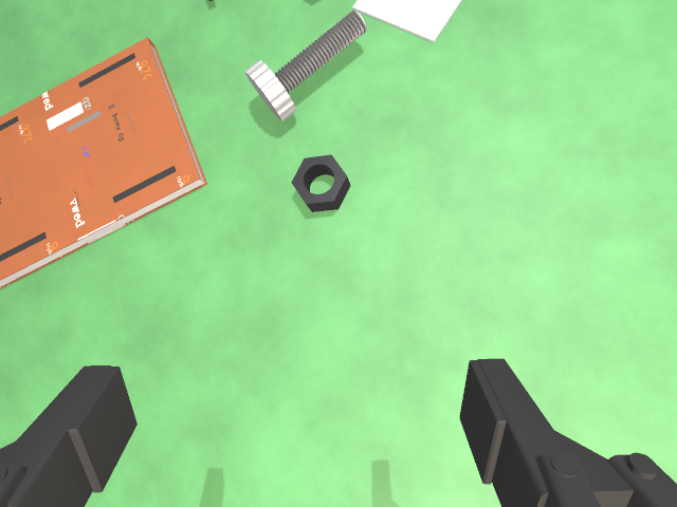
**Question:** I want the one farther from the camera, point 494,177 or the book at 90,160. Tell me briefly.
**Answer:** The book at 90,160 lies farther out.

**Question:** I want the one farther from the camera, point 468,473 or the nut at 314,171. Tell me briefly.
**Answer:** The nut at 314,171 lies farther out.

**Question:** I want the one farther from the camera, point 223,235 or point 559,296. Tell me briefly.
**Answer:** Point 223,235 lies farther out.

